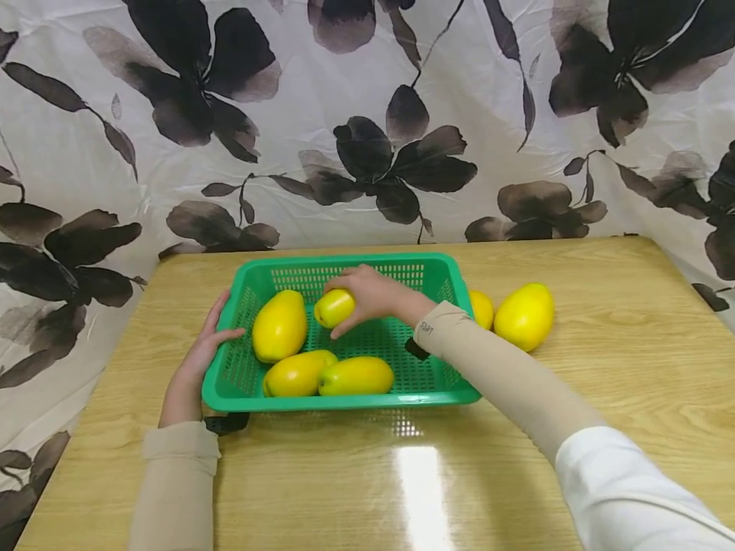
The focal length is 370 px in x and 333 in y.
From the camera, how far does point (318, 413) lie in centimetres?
52.5

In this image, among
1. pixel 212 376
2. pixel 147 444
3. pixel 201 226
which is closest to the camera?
pixel 147 444

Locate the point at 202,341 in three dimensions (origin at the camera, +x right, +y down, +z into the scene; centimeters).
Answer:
(-21.2, 9.4, 47.4)

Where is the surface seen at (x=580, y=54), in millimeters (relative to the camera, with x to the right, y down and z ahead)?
(287, -332, 504)

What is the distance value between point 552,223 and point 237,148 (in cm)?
59.4

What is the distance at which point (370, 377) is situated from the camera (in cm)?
48.8

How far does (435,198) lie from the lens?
0.677 meters

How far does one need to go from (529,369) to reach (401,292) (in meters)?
0.177

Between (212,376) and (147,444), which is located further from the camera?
(212,376)

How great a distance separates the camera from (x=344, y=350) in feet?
1.924

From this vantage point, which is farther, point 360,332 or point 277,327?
point 360,332

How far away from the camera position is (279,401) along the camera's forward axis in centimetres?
45.6

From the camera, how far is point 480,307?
575mm

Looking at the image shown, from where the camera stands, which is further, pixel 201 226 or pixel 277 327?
pixel 201 226

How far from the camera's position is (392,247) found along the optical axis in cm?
76.9

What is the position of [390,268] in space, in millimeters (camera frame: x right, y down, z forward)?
(40, -14, 646)

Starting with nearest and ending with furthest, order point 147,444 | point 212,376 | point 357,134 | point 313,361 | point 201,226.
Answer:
1. point 147,444
2. point 212,376
3. point 313,361
4. point 357,134
5. point 201,226

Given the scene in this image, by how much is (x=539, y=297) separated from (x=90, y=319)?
68.3 cm

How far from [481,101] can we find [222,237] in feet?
1.763

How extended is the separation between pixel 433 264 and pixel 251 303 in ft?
0.971

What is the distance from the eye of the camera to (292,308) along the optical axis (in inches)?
23.05

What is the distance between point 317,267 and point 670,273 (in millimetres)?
637

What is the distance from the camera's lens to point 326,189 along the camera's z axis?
65.6cm
